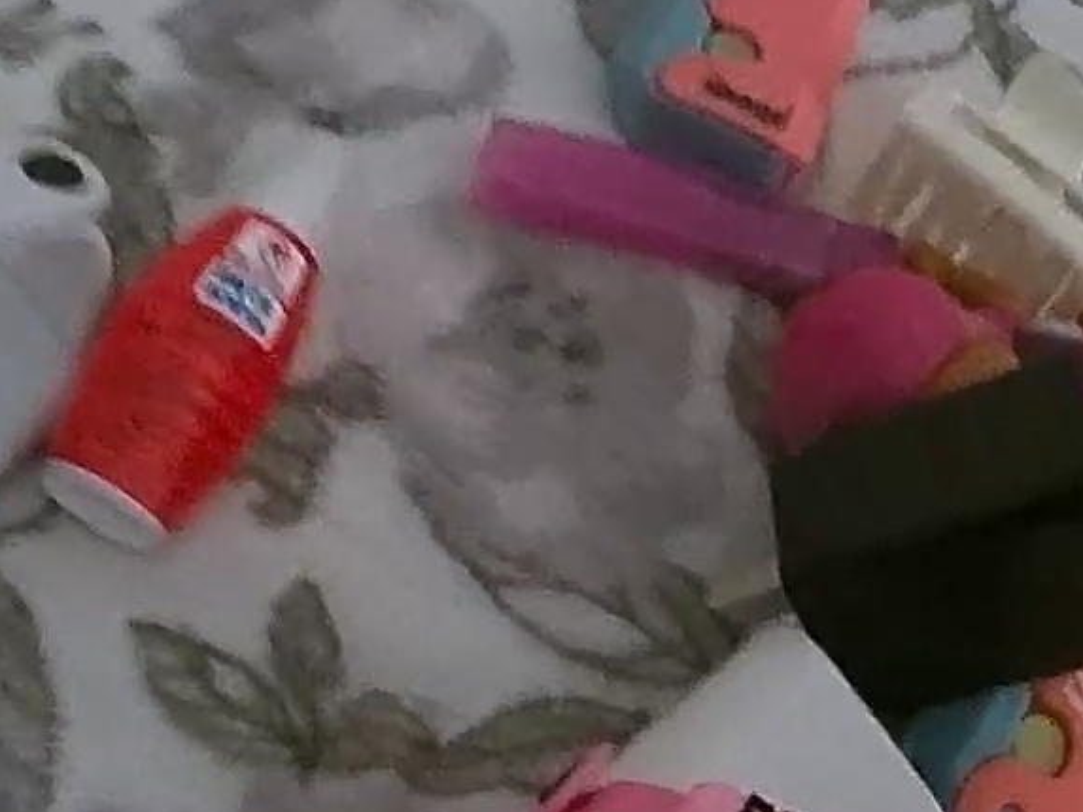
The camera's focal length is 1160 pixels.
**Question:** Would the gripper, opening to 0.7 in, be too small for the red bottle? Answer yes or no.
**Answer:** yes

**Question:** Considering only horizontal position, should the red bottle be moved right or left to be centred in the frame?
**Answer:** right

